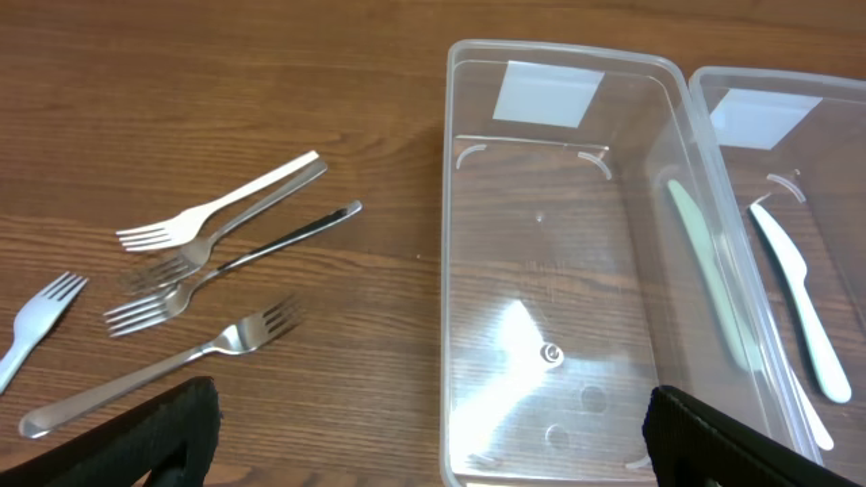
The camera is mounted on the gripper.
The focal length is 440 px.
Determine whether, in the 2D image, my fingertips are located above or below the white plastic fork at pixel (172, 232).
below
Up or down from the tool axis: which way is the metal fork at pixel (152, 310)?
down
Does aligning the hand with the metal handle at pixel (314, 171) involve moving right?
no
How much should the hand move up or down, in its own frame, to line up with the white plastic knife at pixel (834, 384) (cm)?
down 16.5 cm
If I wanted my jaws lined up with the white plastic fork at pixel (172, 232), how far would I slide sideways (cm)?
left 20.7 cm
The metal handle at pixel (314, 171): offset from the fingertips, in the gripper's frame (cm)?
left 10.6 cm, down 4.0 cm, forward 30.6 cm
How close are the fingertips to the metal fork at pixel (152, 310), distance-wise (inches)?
approx. 11.9 in
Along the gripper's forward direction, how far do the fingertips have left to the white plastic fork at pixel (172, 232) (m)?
approx. 0.244 m
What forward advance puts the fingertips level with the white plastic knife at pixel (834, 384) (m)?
approx. 0.177 m
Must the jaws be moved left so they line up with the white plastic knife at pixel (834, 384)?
no
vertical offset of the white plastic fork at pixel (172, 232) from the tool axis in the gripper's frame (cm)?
down 7.1 cm
